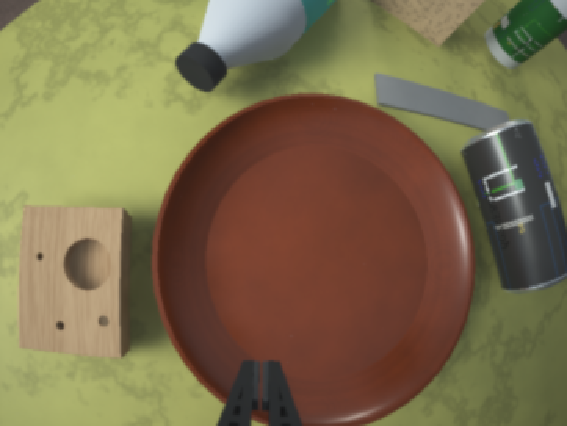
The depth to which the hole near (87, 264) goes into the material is 1.0 centimeters.
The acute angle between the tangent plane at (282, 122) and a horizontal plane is 34 degrees.
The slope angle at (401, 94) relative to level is 0 degrees.
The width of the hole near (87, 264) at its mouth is 2.8 centimeters.
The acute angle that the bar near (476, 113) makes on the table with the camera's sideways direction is 2 degrees.
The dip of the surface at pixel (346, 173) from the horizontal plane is 0 degrees.
